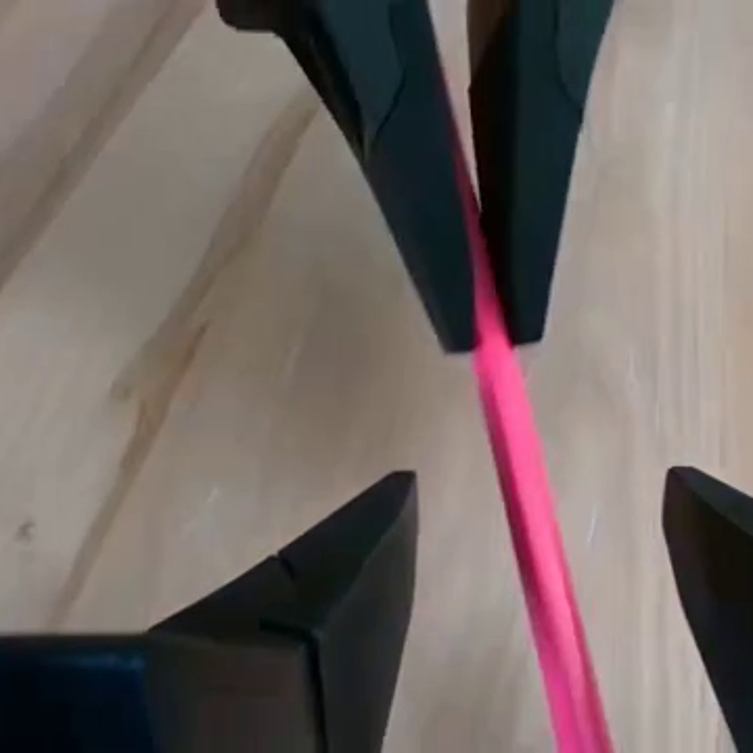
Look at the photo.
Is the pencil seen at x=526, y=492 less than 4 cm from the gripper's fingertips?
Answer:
Yes
